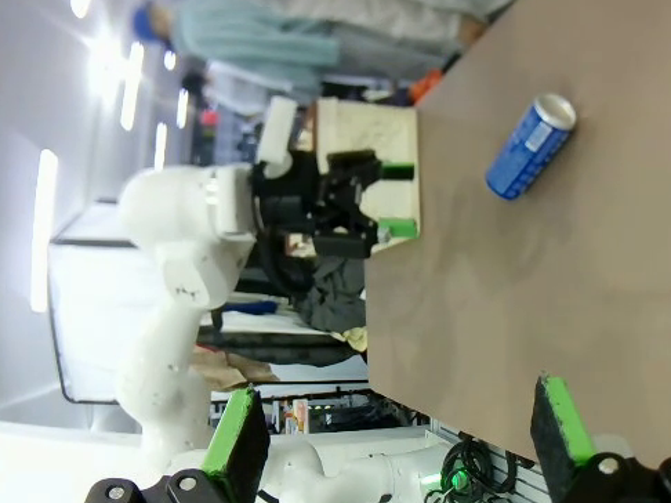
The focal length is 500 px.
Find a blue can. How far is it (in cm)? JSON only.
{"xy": [548, 123], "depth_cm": 48.6}
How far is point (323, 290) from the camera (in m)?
1.892
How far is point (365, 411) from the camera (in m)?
2.818
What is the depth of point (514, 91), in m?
0.619
